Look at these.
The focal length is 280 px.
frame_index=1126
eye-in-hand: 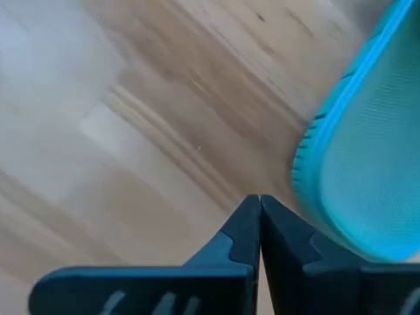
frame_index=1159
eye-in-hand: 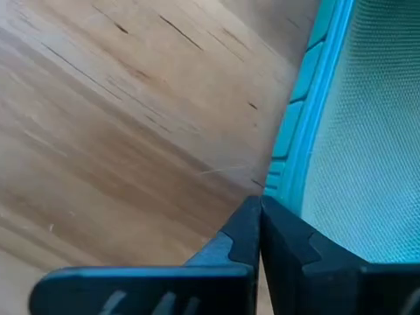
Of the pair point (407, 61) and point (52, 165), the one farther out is point (407, 61).
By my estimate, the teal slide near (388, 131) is 13.0 centimeters from the camera.
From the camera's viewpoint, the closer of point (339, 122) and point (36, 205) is point (36, 205).
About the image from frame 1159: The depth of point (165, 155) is 11.5 centimeters.
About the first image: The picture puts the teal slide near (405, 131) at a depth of 13.5 centimeters.
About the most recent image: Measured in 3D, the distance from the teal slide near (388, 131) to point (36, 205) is 15.2 centimeters.
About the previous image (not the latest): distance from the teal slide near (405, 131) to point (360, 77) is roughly 4.5 centimeters
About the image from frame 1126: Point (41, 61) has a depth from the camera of 13.7 centimeters.
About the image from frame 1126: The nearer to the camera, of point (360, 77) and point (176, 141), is point (360, 77).
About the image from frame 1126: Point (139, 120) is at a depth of 14.2 centimeters.
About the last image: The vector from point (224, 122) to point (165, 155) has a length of 2.9 centimeters.
